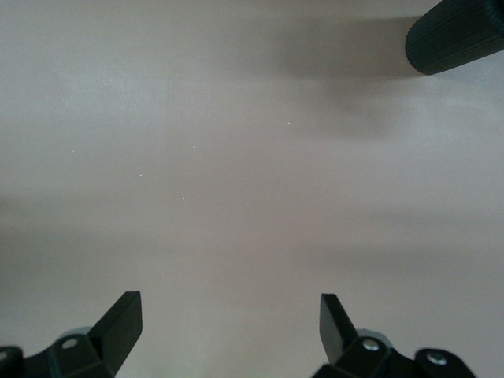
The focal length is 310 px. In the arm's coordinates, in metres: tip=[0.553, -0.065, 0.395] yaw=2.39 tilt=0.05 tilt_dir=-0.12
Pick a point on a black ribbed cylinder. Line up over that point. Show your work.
Black ribbed cylinder: at (459, 31)
Spot straight below the gripper: (254, 191)
Offset right in the image ≈ 0.250 m
Offset up in the image ≈ 0.214 m
Image right, in the arm's axes = (cos(yaw), sin(yaw)) = (cos(2.39), sin(2.39)) = (-0.731, 0.683)
Image up, in the arm's axes = (-sin(yaw), cos(yaw)) = (-0.683, -0.731)
Move = offset right · image right + offset up · image up = 0.250 · (-0.731, 0.683) + 0.214 · (-0.683, -0.731) = (-0.329, 0.014) m
Goal = tip + move = (0.553, -0.065) + (-0.329, 0.014) = (0.224, -0.051) m
Distance to move = √((-0.329)² + 0.014²) = 0.329 m
Already lined up (within 0.02 m)? 0.329 ≥ 0.02, so no
